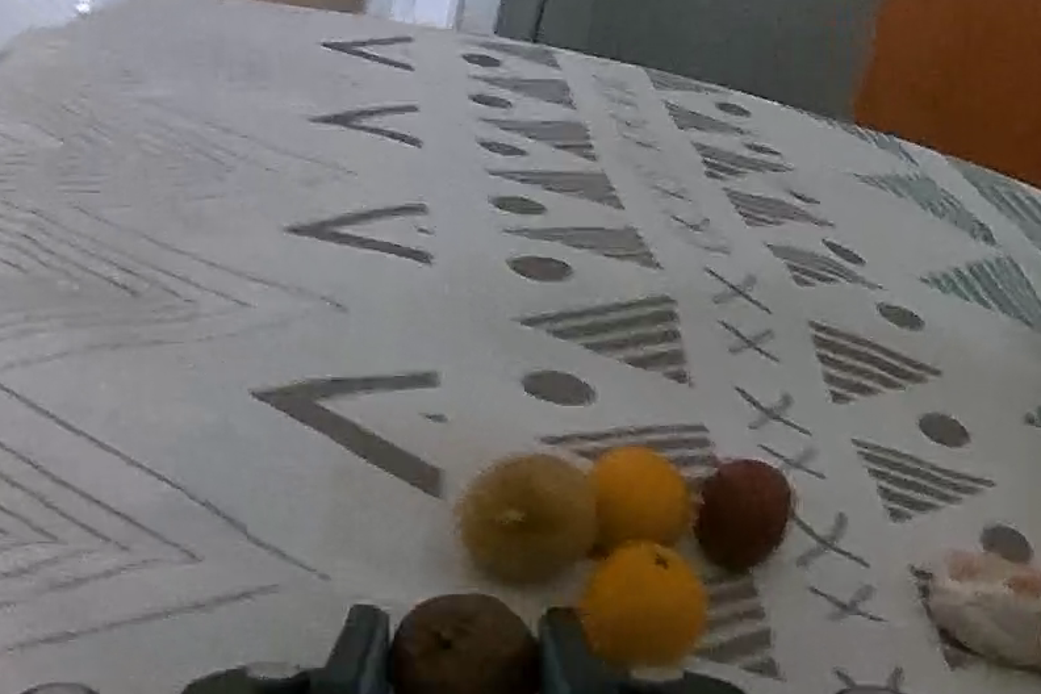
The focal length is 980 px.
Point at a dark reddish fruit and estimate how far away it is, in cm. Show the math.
Location: (744, 504)
Edge pixels: (736, 570), (753, 460)
Size in the image = sqrt((753 - 736)**2 + (570 - 460)**2) = 111 px
True size ~ 2.5 cm
Depth = focal length * true size / size in the image = 980 * 2.5 / 111 = 22.1 cm
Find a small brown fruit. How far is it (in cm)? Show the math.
Location: (526, 521)
Edge pixels: (460, 533), (595, 506)
Size in the image = sqrt((595 - 460)**2 + (533 - 506)**2) = 138 px
True size ~ 2.7 cm
Depth = focal length * true size / size in the image = 980 * 2.7 / 138 = 19.2 cm
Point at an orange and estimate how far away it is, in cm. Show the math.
Location: (643, 603)
Edge pixels: (578, 605), (706, 605)
Size in the image = 706 - 578 = 128 px
True size ~ 2.5 cm
Depth = focal length * true size / size in the image = 980 * 2.5 / 128 = 19.1 cm
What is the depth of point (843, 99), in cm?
166.1
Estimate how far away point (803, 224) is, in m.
0.358
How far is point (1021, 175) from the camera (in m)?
0.734
